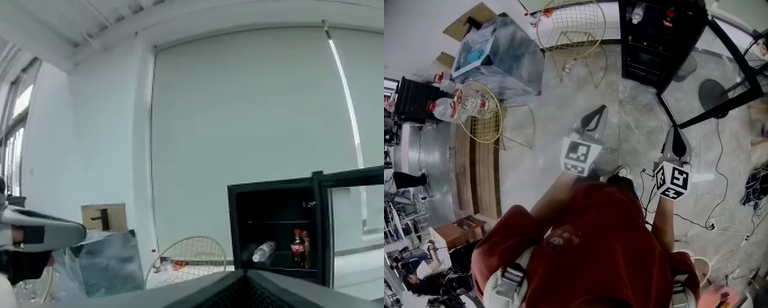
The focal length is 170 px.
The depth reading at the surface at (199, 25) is 1598 millimeters.
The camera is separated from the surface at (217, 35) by 1625 millimeters.
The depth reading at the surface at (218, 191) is 1327 millimeters.
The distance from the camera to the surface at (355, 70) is 1040 millimeters.
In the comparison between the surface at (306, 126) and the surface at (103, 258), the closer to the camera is the surface at (103, 258).
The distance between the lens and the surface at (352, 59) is 1067 millimeters.
